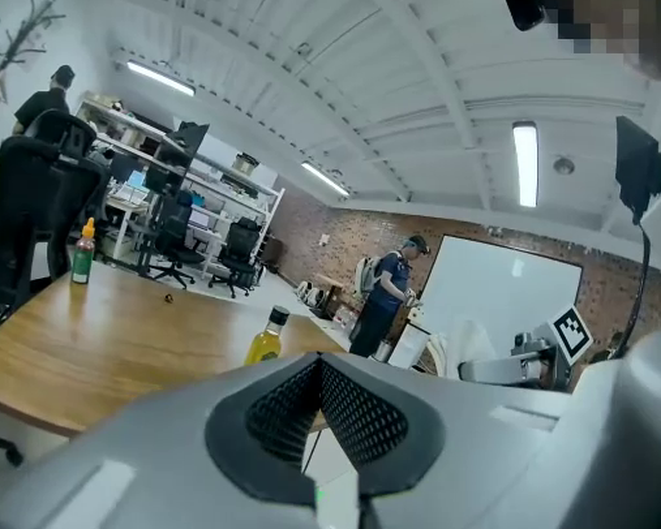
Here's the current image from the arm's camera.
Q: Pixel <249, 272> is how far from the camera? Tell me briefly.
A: Pixel <249, 272> is at a depth of 278.4 cm.
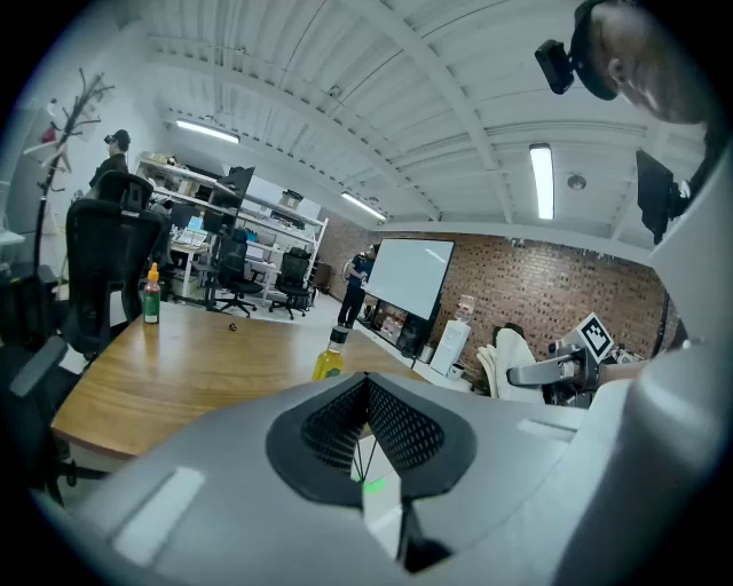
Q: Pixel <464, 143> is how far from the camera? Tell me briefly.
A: Pixel <464, 143> is at a depth of 149.8 cm.
